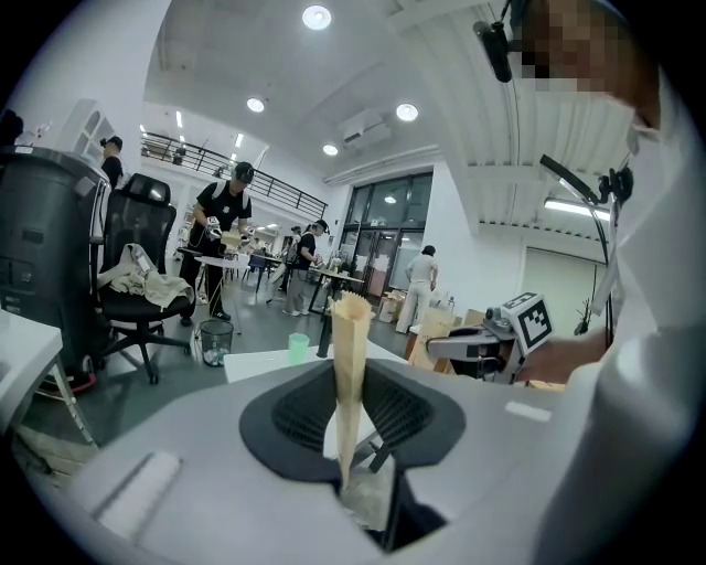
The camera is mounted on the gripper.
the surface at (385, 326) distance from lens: 3.16 meters
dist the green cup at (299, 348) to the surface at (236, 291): 2.87 meters
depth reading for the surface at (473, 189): 1.99 meters
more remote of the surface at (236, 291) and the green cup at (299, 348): The surface at (236, 291)
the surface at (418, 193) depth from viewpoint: 4.48 meters
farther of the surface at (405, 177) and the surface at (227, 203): The surface at (405, 177)
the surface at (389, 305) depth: 3.47 meters
